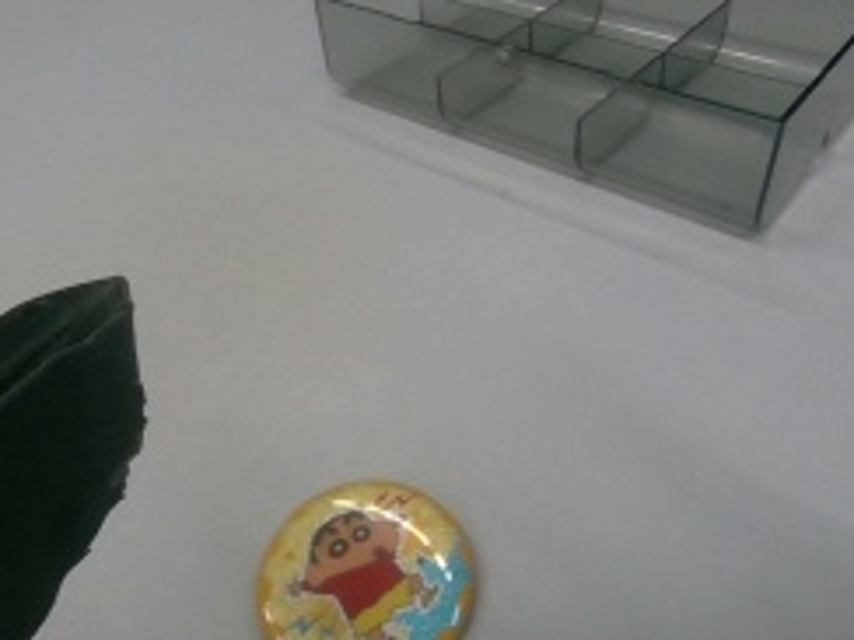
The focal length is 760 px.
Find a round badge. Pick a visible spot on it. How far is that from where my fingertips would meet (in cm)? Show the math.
Where the fingertips would meet: at (489, 309), depth ≈ 11.2 cm
Round badge: at (365, 585), depth ≈ 15.2 cm
Forward = object depth - fingertip depth = 15.2 - 11.2 = 4.0 cm
Right of the fingertips ≈ -2.2 cm
Down from the fingertips ≈ 5.8 cm
Distance = sqrt(forward^2 + right^2 + down^2) = sqrt(4.0^2 + (-2.2)^2 + 5.8^2) = 7.4 cm
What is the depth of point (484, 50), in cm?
25.5
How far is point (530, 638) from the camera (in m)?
0.15
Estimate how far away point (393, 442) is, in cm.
18.5
